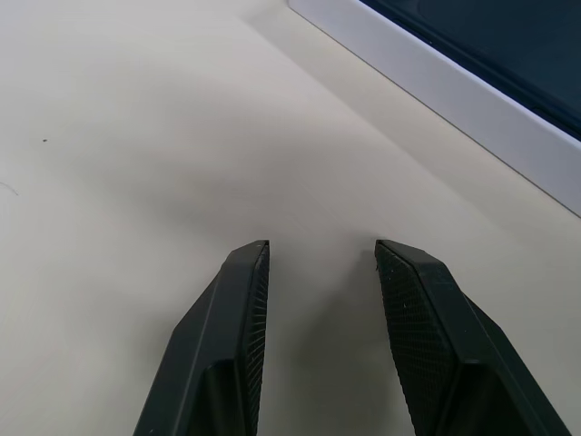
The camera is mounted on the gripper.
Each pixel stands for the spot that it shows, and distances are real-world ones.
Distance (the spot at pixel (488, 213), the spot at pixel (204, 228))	89 mm.
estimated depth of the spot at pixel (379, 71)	133 mm.
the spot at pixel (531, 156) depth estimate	106 mm.
